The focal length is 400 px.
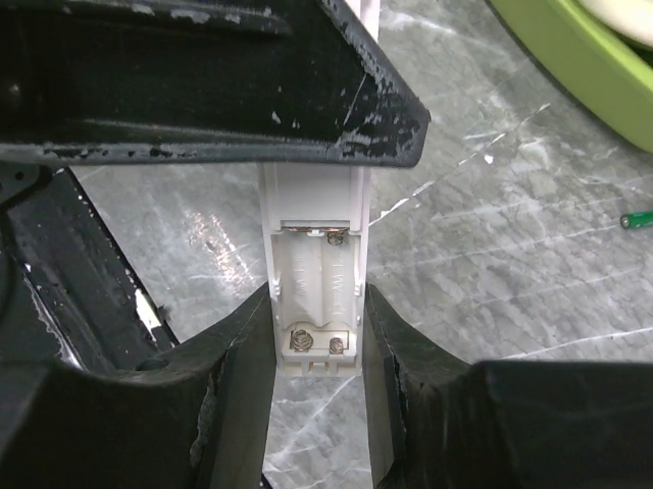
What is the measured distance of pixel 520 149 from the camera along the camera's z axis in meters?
0.286

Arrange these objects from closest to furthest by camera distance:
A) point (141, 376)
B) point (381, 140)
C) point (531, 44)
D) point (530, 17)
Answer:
point (141, 376), point (381, 140), point (530, 17), point (531, 44)

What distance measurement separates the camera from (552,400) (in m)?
0.032

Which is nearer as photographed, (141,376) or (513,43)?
(141,376)

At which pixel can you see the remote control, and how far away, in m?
[312, 295], 0.138 m

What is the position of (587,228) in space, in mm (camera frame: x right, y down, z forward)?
(179, -10, 282)

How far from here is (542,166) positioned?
285mm

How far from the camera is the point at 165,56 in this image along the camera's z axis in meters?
0.072

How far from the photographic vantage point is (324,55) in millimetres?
75

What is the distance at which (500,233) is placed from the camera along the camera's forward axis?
0.282 meters

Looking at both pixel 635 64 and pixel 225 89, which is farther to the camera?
pixel 635 64

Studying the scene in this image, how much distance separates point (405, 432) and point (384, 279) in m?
0.225

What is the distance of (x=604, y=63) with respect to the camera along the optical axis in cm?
22.2

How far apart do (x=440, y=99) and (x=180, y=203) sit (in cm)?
20.2

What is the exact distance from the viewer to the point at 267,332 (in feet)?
0.399

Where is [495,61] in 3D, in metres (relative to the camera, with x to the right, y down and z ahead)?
(0.118, -0.132, 0.291)

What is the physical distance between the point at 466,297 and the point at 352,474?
145mm
